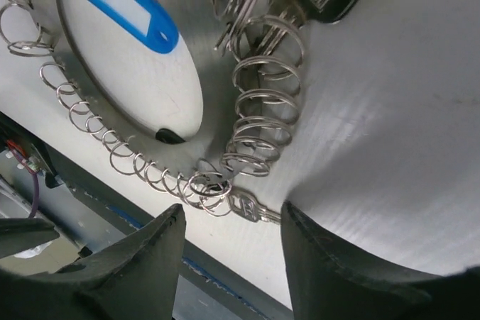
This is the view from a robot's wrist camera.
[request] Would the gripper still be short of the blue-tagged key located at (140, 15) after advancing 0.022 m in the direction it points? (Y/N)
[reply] Y.
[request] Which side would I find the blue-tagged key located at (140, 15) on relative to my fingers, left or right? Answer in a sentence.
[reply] Relative to the end effector, the blue-tagged key located at (140, 15) falls on the left.
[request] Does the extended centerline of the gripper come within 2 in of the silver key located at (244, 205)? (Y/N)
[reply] Y.
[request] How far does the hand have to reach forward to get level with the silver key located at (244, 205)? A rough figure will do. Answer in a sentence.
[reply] The forward distance from the fingertips along the gripper's pointing direction to the silver key located at (244, 205) is 0.01 m.
